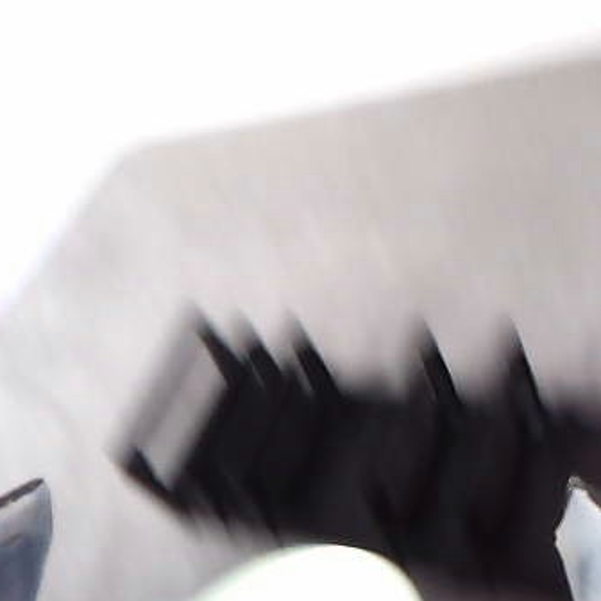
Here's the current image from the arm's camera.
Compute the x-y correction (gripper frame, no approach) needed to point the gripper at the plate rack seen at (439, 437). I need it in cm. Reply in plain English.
The in-plane displacement from the gripper axis to the plate rack seen at (439, 437) amounts to 7.7 centimetres to the right and 15.0 centimetres down.
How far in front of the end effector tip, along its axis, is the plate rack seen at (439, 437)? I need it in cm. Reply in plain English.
Along the tool axis, the plate rack seen at (439, 437) sits beyond the tool tip by 30.6 centimetres.
